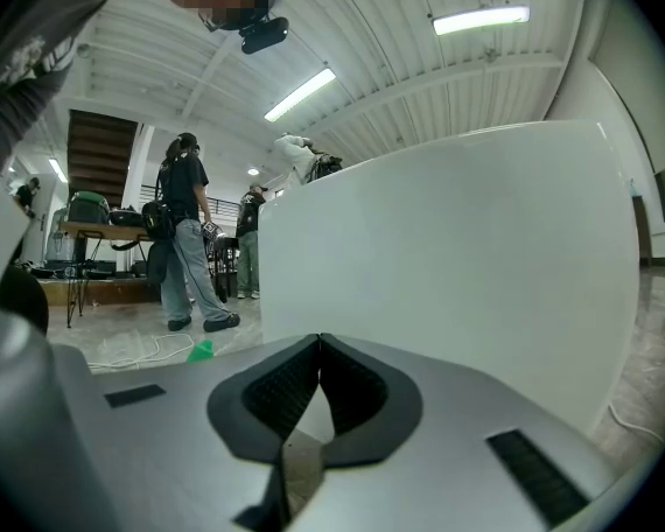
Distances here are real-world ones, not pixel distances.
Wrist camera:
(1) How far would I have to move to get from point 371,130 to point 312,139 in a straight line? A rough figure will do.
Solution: 4 feet or so.
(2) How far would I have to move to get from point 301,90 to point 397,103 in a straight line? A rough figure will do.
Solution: 5 feet or so.
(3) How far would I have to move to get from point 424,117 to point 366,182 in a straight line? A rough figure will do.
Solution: 12 feet or so.
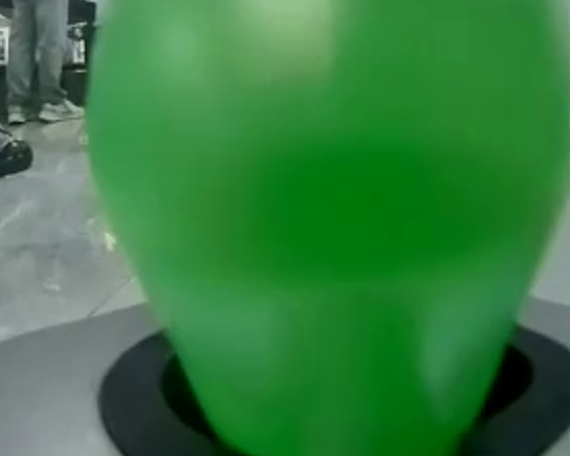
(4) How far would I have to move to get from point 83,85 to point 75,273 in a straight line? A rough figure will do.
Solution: 9 feet or so.
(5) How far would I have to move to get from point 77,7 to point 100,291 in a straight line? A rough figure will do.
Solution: 9 feet or so.
